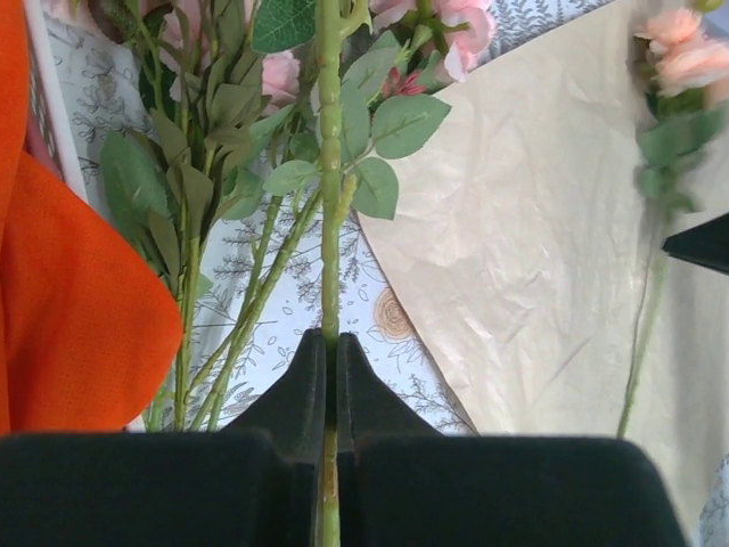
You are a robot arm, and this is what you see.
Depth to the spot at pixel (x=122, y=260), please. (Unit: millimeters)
165 millimeters
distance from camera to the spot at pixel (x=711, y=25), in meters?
0.630 meters
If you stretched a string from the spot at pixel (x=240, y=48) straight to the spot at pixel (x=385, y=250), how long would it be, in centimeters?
16.3 centimeters
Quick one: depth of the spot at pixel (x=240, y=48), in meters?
0.229 meters
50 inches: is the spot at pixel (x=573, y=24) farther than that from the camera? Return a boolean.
false
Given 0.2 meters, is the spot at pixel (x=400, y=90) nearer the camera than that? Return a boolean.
false
